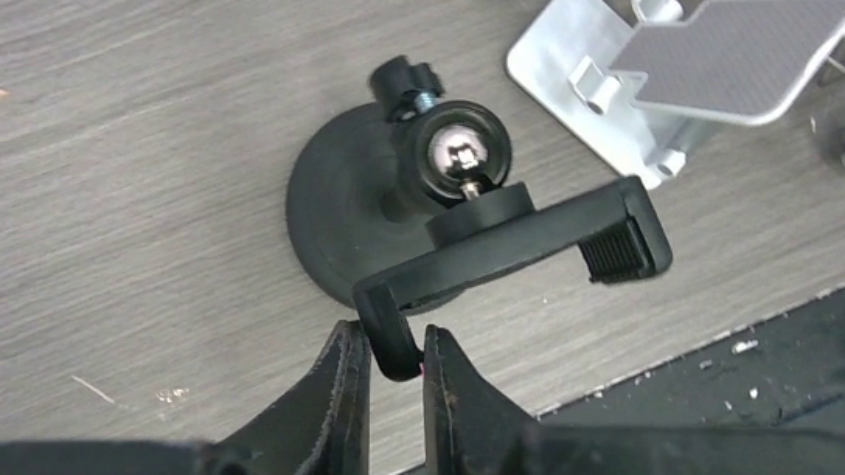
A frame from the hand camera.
How far apart sideways are the gripper tips and the silver angled holder seen at (645, 90), and in what direction? Answer in a sentence.
Answer: The arm's lateral step to align the jaws with the silver angled holder seen at (645, 90) is 10.9 centimeters right.
How much more forward travel do the fingers need to be level with the silver angled holder seen at (645, 90)? Answer in a sentence.
Answer: Ignoring sideways offset, the silver angled holder seen at (645, 90) is ahead of the fingertips along the tool axis by 15.0 centimeters.
